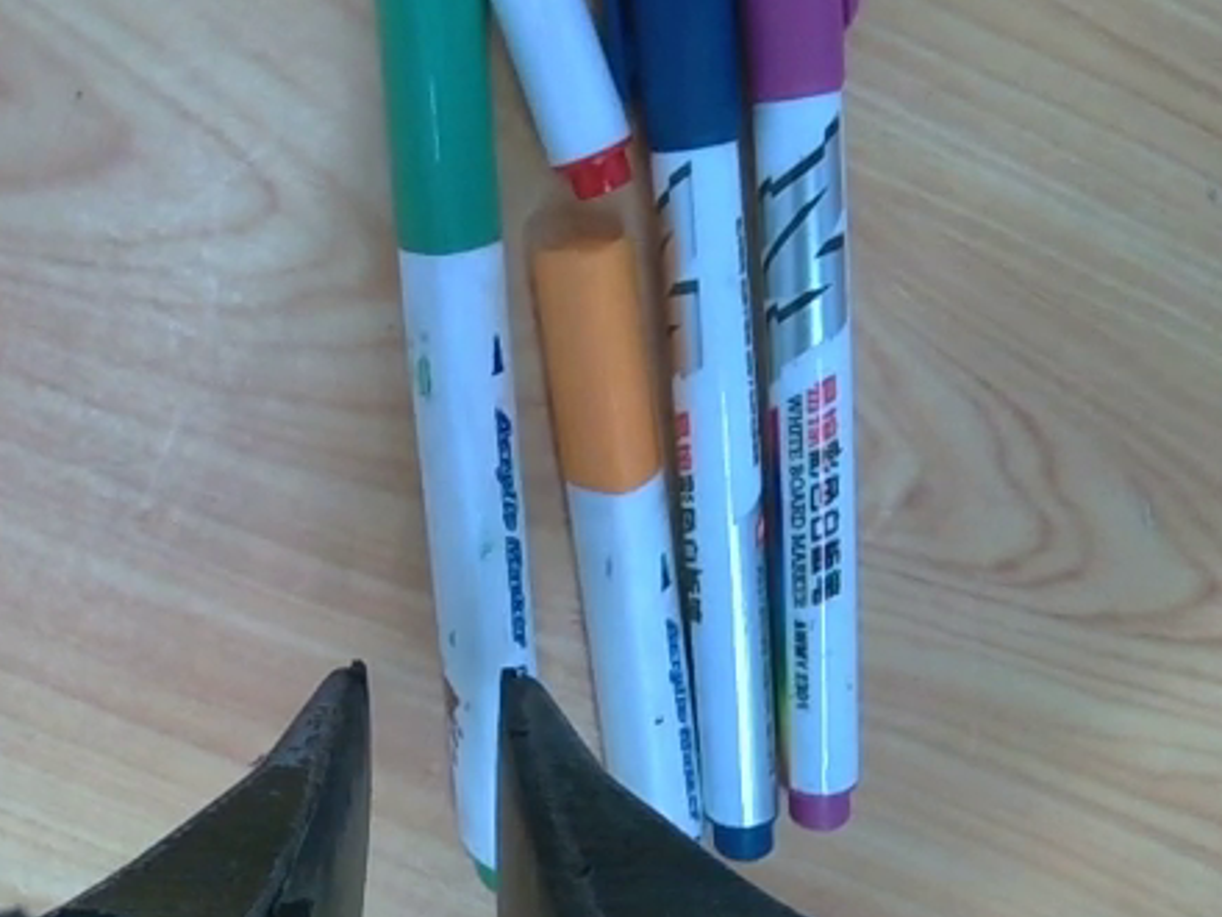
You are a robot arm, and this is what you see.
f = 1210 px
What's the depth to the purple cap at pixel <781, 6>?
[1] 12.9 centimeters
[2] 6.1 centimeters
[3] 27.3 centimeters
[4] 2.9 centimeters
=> 1
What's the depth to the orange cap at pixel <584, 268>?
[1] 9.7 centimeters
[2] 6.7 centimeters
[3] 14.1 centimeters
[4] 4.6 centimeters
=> 3
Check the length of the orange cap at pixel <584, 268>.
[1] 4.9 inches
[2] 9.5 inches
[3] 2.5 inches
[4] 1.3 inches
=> 4
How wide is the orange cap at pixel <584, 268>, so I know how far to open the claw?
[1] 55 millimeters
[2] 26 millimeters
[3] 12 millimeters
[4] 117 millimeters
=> 3
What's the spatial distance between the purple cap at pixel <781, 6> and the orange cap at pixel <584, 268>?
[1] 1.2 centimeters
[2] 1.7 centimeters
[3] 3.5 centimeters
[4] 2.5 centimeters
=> 3
